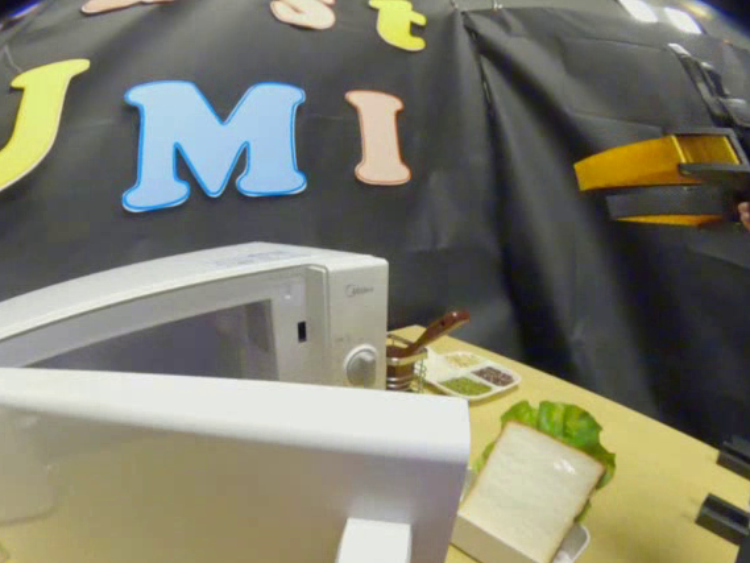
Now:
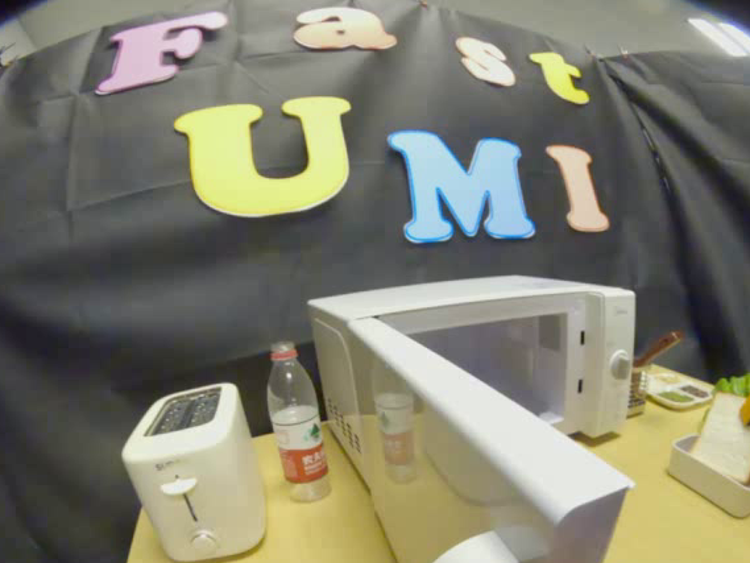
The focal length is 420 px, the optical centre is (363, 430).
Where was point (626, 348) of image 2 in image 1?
[372, 341]
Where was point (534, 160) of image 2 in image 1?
[323, 106]
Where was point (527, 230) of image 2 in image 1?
[296, 184]
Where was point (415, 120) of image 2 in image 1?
[175, 70]
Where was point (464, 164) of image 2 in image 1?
[222, 112]
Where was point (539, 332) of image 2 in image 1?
[249, 326]
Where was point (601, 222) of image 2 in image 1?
[401, 174]
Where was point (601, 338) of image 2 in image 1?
[327, 330]
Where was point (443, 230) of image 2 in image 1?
[176, 192]
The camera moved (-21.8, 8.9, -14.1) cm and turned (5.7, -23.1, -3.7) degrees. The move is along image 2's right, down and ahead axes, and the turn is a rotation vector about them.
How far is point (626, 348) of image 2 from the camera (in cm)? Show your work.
Match in image 1: (372, 341)
Lens distortion: too large to triangulate
Depth ~ 55.0 cm
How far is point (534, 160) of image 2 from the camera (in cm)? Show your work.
Match in image 1: (323, 106)
Lens distortion: too large to triangulate
Depth ~ 78.9 cm
